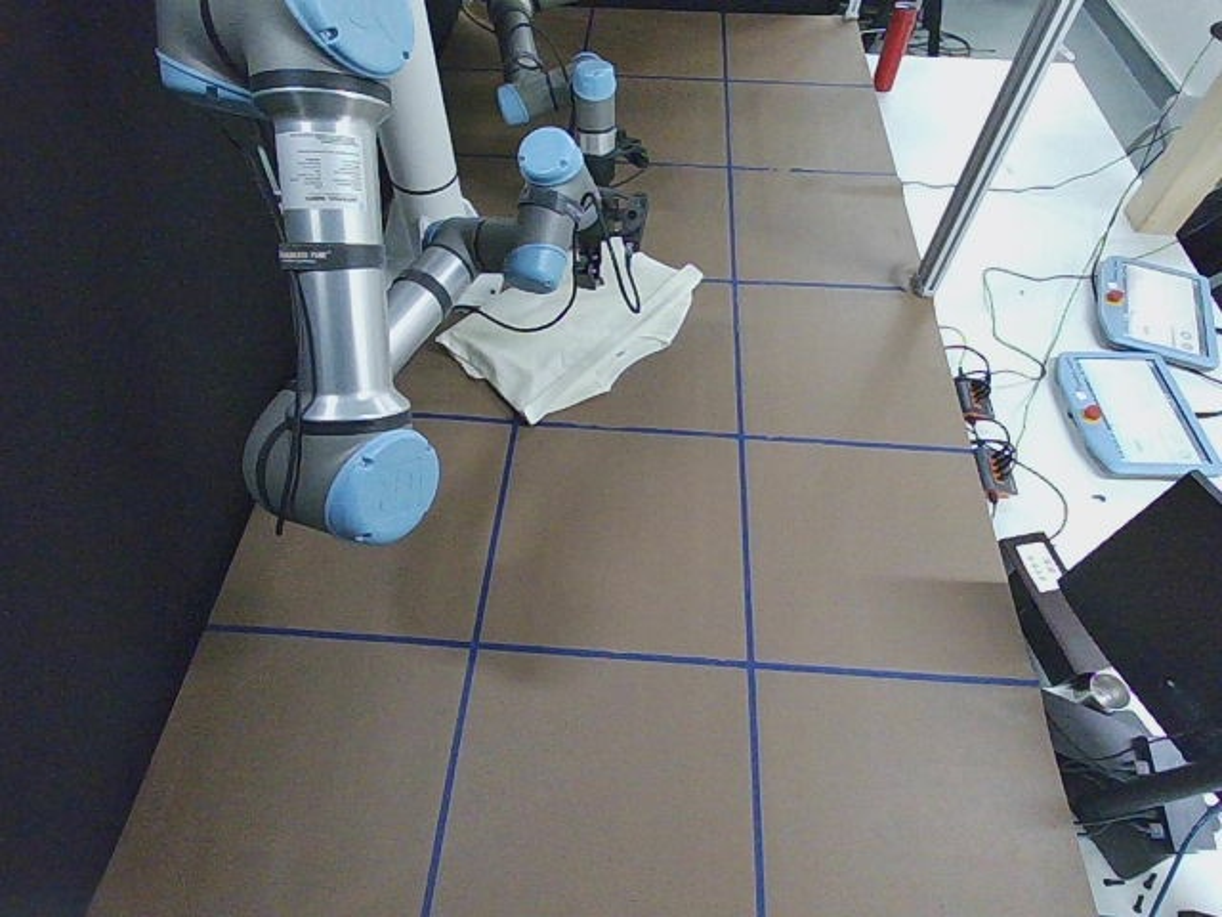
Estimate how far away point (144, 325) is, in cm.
91.7
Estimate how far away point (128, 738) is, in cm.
95.9
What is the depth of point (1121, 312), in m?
1.504
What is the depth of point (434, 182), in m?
1.266
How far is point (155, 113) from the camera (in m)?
0.898
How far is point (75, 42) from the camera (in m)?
0.761
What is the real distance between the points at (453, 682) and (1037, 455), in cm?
113.3
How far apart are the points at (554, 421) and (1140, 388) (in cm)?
117.4
